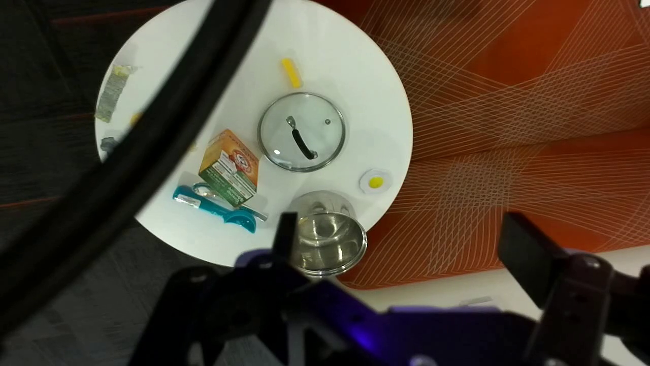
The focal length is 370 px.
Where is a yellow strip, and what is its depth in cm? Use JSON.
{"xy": [291, 72], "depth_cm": 65.0}
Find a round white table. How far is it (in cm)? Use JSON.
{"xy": [378, 101], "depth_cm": 70.6}
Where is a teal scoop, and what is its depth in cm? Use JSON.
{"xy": [213, 205], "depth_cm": 76.5}
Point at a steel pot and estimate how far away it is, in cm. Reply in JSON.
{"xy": [326, 203], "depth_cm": 76.0}
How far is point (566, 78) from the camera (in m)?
1.022
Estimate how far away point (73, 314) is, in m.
1.897
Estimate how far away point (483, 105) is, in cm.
103.1
